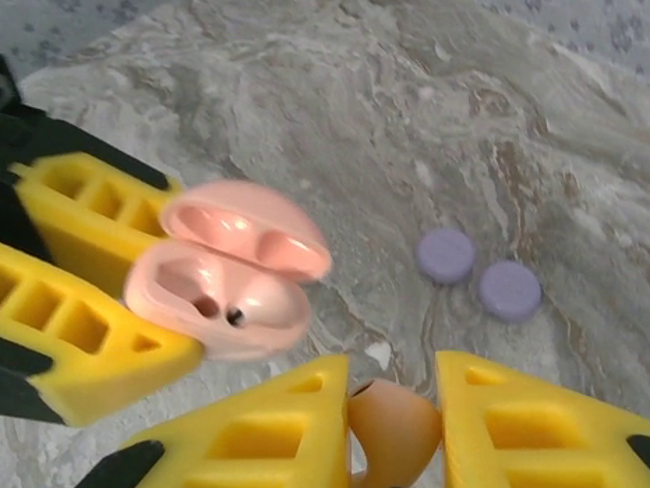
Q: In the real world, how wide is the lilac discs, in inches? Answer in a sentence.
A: That'd be about 2 in.
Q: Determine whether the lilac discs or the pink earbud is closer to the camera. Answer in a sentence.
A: The pink earbud is the nearer one.
